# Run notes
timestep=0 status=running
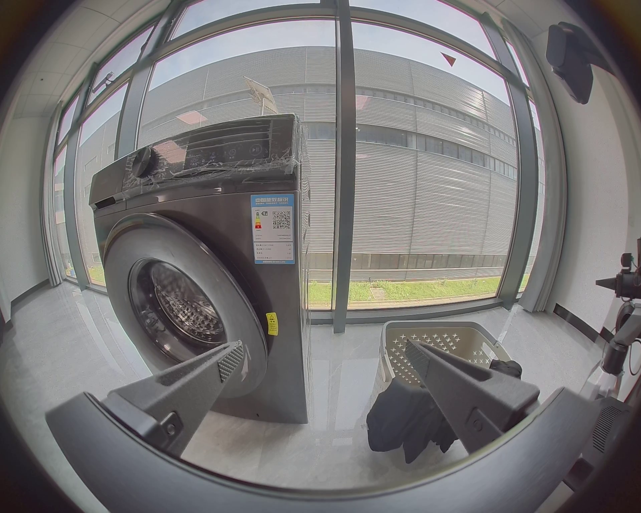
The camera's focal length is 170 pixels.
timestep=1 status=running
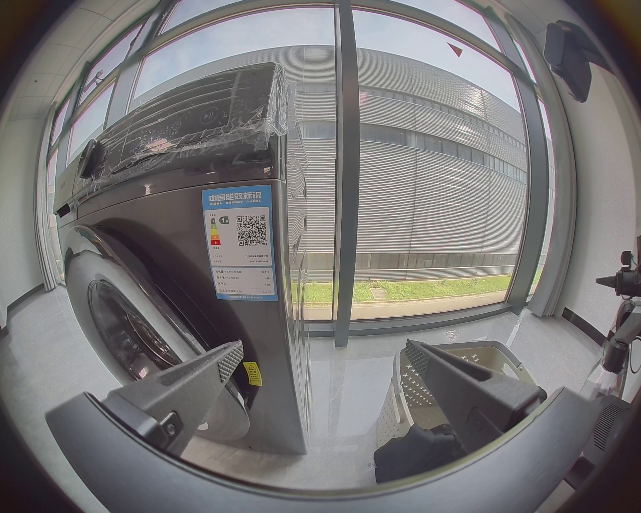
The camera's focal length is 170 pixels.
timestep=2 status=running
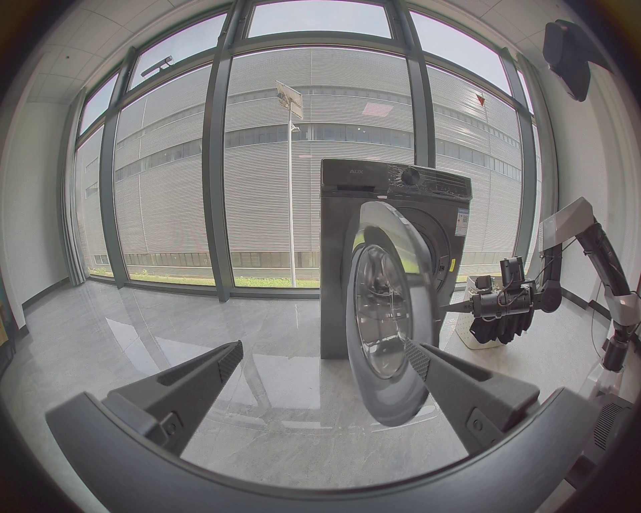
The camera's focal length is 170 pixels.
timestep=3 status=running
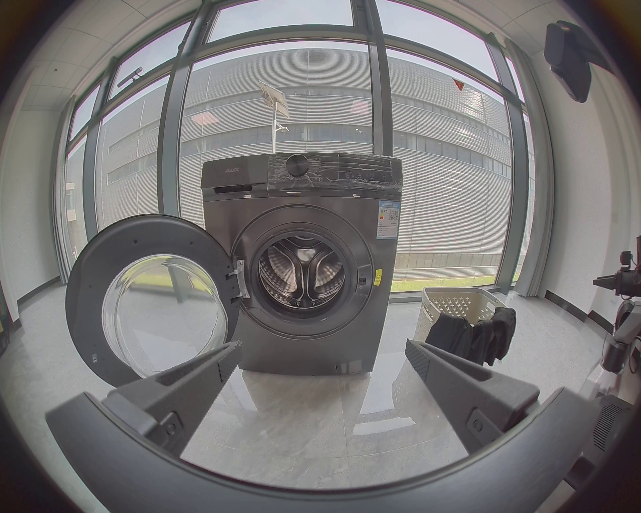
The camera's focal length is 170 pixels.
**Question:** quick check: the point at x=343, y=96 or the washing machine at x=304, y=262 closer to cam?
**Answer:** washing machine at x=304, y=262

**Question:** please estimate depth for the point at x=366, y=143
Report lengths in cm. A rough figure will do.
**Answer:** 98

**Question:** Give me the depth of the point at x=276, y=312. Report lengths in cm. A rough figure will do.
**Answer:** 56

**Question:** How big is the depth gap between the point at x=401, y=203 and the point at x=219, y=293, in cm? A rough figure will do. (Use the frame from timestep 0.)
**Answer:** 64

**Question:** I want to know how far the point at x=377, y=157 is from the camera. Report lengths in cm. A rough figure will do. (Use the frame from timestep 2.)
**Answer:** 107

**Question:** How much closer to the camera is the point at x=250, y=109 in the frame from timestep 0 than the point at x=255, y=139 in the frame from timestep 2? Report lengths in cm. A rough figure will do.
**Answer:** 31

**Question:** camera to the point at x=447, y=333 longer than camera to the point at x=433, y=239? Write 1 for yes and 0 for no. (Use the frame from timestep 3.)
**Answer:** 0

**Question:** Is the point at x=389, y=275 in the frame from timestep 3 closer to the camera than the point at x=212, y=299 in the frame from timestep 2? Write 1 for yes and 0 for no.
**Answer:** 1

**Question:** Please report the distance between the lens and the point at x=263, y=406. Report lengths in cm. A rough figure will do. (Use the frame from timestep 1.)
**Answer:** 23

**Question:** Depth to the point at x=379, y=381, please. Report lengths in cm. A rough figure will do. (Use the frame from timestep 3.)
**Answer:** 61

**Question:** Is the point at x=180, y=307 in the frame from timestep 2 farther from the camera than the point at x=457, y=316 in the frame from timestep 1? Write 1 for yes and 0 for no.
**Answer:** 1

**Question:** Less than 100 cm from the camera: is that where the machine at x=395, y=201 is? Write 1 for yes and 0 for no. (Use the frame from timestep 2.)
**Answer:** 1

